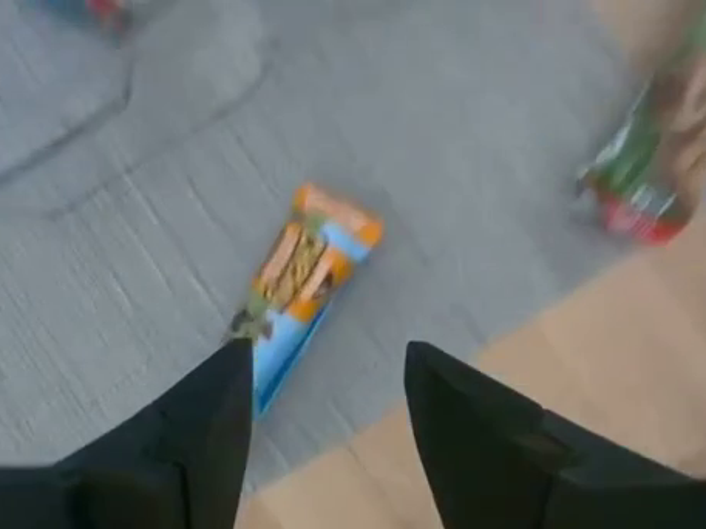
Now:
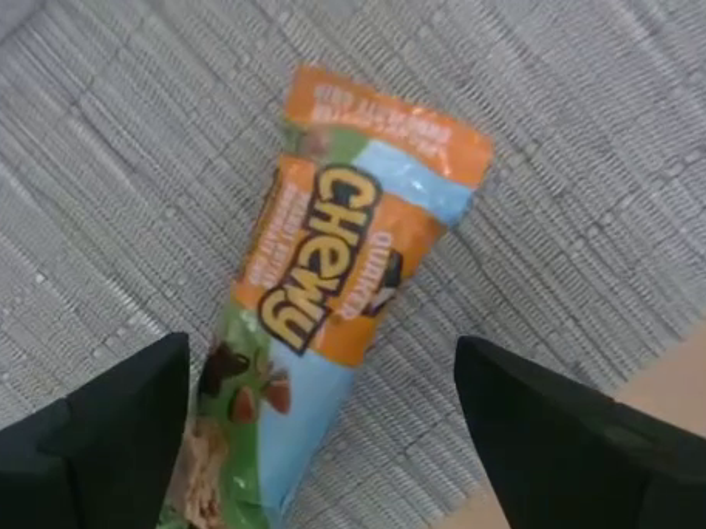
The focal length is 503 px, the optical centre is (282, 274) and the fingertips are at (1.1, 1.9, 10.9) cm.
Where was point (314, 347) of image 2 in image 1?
[287, 311]
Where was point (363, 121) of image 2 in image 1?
[328, 210]
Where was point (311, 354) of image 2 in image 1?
[286, 314]
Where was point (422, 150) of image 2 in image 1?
[352, 228]
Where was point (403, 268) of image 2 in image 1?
[333, 280]
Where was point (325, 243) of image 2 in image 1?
[299, 263]
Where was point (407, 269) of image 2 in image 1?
[335, 281]
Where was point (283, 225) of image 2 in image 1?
[282, 252]
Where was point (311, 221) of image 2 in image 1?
[295, 252]
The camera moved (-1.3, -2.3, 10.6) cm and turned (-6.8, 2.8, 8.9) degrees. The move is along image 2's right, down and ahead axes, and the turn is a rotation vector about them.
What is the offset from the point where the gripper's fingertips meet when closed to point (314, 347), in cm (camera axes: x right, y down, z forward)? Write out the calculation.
Match in image 1: (287, 311)
Lens distortion: small
Corrected for the turn = (287, 311) rotated by (6.8, -2.8, -8.9) degrees = (264, 252)
Parallax in y = 252 − 347 = -95 px
Pixels from centre = 252 − 274 = -22 px
Depth = (focal length × move down − pixels from centre × move ahead) ÷ parallax = (503 × (-2.3) − (-22) × 10.6) ÷ (-95) = (-1156.9 − (-233.2)) ÷ (-95) = -923.7 ÷ (-95) = 9.7 cm
Right of the camera = (x − centre x) × depth ÷ focal length = (314 − 282) × 9.7 ÷ 503 = 0.6 cm
Down from the camera = (y − centre y) × depth ÷ focal length = (347 − 274) × 9.7 ÷ 503 = 1.4 cm
From the fingertips = (right, down, depth) − fingertips = (0.6, 1.4, 9.7) − (1.1, 1.9, 10.9) = (-0.5, -0.5, -1.2) cm
Between the fingers? yes
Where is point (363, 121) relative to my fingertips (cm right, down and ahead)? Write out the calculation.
Match in image 1: (328, 210)
Lens distortion: small
Corrected for the turn = (328, 210) rotated by (6.8, -2.8, -8.9) degrees = (289, 144)
Parallax in x = 289 − 363 = -74 px
Pixels from centre = 289 − 282 = 7 px
Depth = (focal length × move right − pixels from centre × move ahead) ÷ parallax = (503 × (-1.3) − 7 × 10.6) ÷ (-74) = (-653.9 − 74.2) ÷ (-74) = -728.1 ÷ (-74) = 9.8 cm
Right of the camera = (x − centre x) × depth ÷ focal length = (363 − 282) × 9.8 ÷ 503 = 1.6 cm
Down from the camera = (y − centre y) × depth ÷ focal length = (121 − 274) × 9.8 ÷ 503 = -3.0 cm
From the fingertips = (right, down, depth) − fingertips = (1.6, -3.0, 9.8) − (1.1, 1.9, 10.9) = (0.5, -4.9, -1.1) cm
Between the fingers? no
